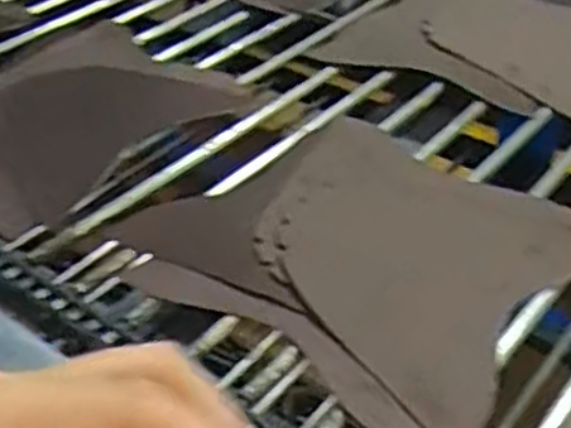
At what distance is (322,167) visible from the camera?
2.408 feet

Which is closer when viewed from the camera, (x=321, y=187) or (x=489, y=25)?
(x=321, y=187)

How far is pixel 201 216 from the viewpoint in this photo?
689mm

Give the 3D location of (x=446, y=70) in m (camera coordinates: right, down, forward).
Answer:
(0.174, -0.156, 0.881)

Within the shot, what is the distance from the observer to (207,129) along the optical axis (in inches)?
31.70

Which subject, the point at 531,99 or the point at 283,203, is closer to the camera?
the point at 283,203

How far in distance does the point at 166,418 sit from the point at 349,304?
16.12 inches

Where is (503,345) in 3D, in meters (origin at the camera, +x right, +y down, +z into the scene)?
(0.155, 0.094, 0.578)

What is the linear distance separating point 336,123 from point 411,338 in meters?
0.30

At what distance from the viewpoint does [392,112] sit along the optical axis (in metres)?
0.84

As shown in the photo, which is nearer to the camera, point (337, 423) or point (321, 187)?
point (337, 423)

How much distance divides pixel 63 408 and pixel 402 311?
0.42 metres

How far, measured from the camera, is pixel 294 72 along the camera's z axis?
2.939 ft

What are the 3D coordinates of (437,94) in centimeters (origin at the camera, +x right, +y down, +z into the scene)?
(16.1, -12.7, 86.0)

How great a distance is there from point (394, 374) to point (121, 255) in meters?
0.25

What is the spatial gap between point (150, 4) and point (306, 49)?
0.791 ft

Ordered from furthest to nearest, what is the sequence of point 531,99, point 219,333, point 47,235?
point 531,99 > point 47,235 > point 219,333

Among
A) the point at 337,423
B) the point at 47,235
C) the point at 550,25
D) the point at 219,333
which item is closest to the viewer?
the point at 337,423

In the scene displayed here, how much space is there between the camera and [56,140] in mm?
777

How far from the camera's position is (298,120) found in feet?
2.70

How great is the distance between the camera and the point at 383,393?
1.769 ft

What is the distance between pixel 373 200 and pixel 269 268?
12.1 centimetres

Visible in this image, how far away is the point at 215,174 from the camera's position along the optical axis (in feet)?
2.56
